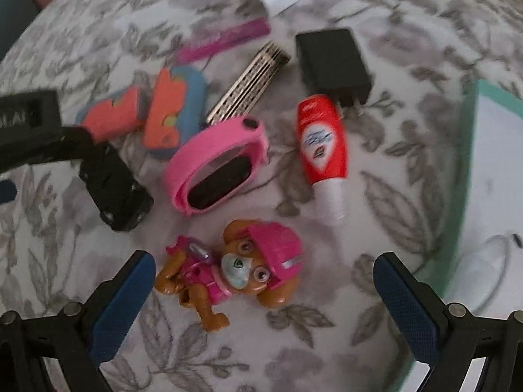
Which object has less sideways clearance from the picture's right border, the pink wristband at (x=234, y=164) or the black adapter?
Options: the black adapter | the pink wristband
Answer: the black adapter
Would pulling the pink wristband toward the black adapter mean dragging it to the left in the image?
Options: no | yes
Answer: no
